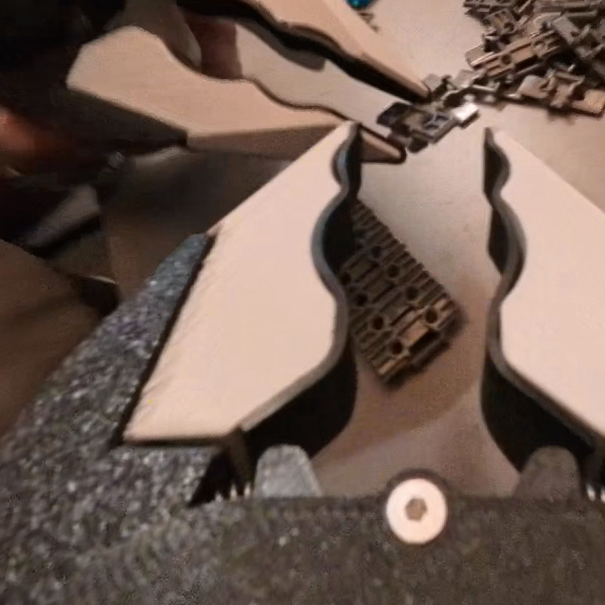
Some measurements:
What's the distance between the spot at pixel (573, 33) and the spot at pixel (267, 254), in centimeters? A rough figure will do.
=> Best guess: 19 centimeters.
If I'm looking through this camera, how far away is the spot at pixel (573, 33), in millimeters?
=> About 189 millimeters.
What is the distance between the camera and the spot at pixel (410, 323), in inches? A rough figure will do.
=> Close to 7 inches.
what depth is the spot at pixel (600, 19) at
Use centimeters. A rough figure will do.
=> That's 19 centimeters.
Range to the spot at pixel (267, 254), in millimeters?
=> 94 millimeters.
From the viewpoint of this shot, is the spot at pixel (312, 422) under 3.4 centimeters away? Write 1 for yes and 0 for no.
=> 0
